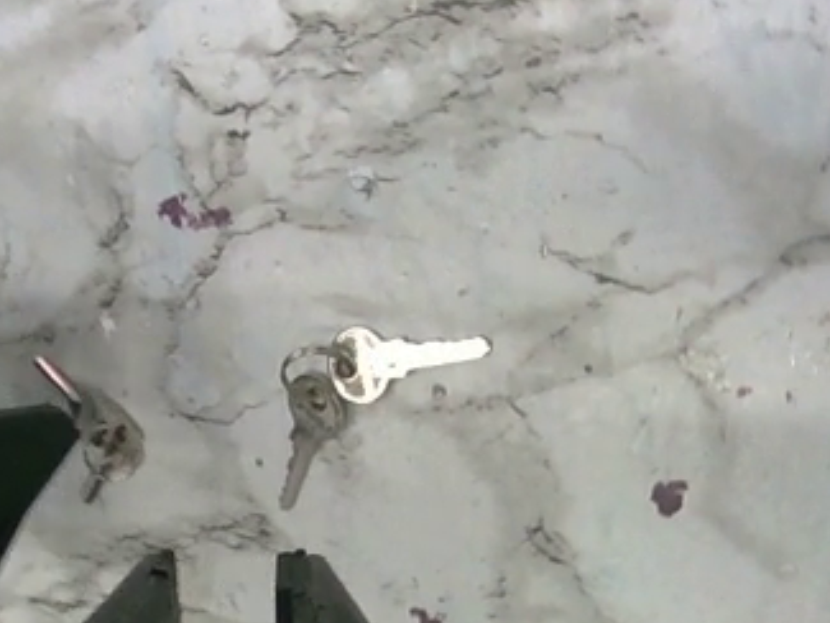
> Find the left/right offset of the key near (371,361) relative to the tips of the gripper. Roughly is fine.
0.03 metres right.
